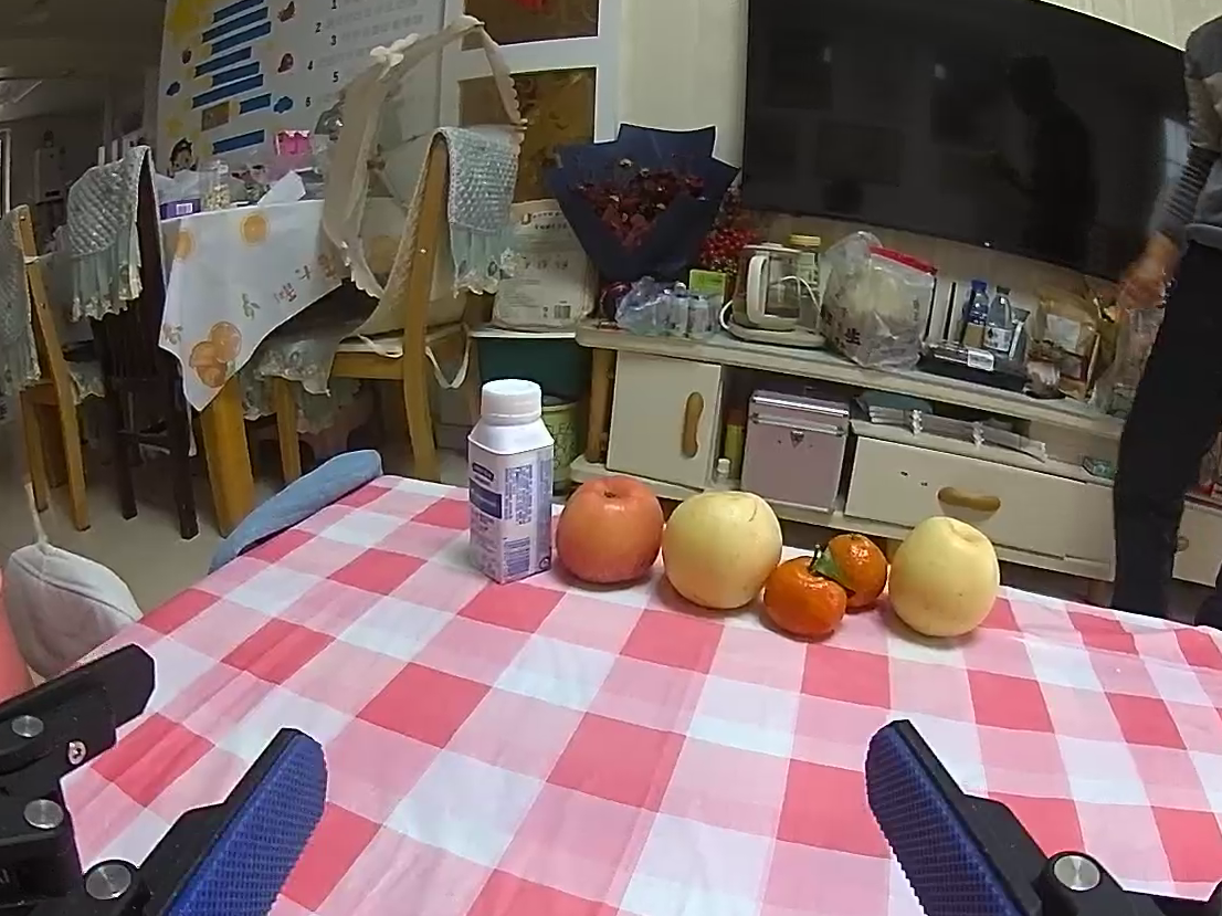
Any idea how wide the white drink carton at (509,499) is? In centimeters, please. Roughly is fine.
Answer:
About 6cm across.
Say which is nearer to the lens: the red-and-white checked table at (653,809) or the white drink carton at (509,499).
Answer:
The red-and-white checked table is in front.
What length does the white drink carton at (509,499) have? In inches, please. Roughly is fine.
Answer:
Somewhere around 5in.
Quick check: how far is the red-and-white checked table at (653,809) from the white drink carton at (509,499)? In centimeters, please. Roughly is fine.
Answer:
Around 23cm, point to point.
